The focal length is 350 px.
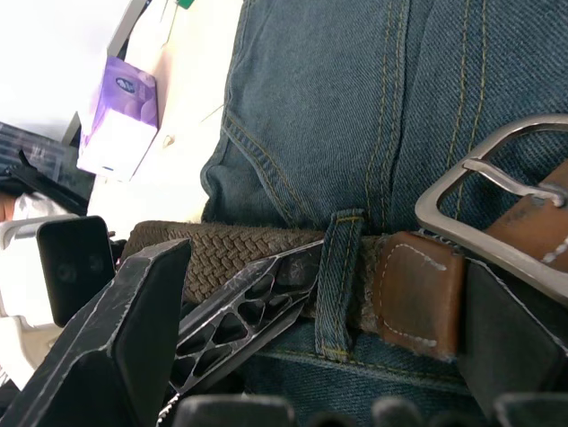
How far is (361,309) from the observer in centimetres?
11.7

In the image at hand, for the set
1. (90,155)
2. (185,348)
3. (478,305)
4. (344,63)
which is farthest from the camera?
(90,155)

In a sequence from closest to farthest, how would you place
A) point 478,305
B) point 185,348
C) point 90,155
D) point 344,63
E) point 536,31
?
1. point 478,305
2. point 536,31
3. point 185,348
4. point 344,63
5. point 90,155

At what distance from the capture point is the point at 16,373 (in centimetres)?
12.3

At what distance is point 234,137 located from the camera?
0.24m

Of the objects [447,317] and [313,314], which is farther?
[313,314]

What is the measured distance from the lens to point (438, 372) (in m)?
0.10

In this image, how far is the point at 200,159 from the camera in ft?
0.96

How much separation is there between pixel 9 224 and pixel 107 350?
11.4 cm

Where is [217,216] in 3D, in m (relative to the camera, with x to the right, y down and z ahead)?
(-0.042, 0.002, 0.223)

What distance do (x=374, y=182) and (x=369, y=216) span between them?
0.01 metres

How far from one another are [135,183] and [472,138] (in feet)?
1.34

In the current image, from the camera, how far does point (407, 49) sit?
140mm

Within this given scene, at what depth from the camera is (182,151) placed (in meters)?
0.33

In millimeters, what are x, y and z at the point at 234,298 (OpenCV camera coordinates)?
(-17, 30, 125)

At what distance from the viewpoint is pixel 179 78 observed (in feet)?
1.29

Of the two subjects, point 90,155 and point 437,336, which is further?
point 90,155

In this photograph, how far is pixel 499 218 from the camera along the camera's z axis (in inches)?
3.41

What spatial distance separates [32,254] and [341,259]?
0.371 ft

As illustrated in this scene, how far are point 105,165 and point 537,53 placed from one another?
43.2 centimetres

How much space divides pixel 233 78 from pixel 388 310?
21.8 cm

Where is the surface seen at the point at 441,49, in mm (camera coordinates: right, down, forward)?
(56, -59, 125)

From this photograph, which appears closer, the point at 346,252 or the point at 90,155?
the point at 346,252
